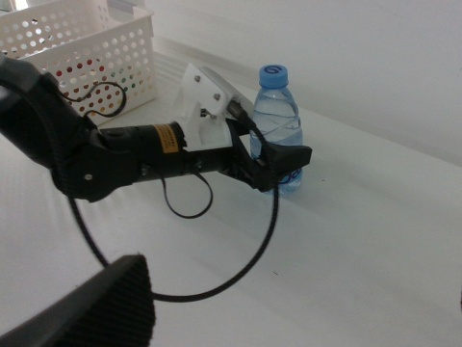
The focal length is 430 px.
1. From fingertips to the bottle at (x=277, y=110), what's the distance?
about 39.2 cm
